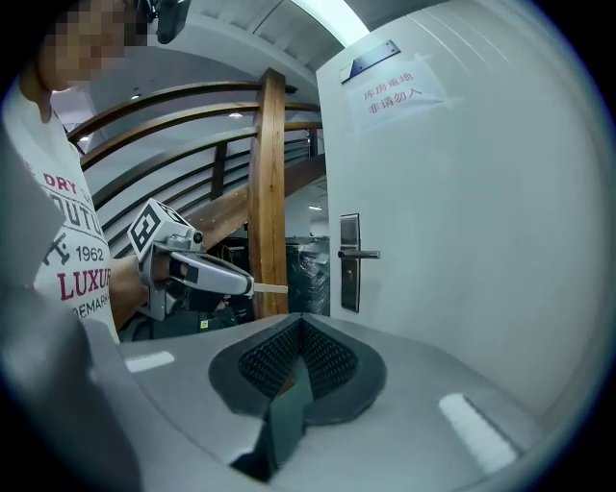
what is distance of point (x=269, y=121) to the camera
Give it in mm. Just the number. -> 693
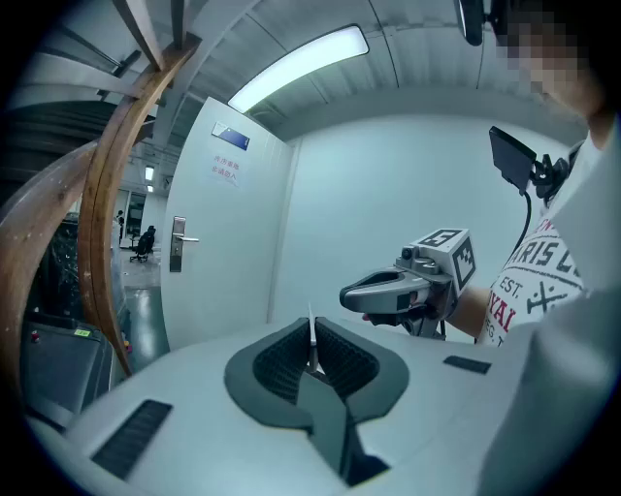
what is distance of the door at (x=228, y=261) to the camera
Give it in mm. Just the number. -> 1003
